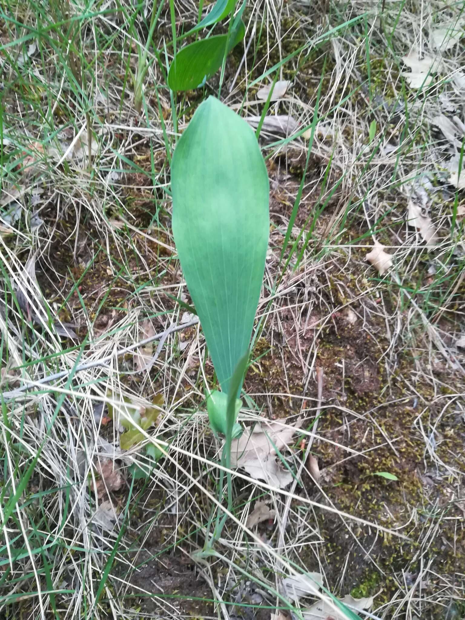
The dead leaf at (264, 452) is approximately 42mm in width.
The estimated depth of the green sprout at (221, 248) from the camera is 197mm.
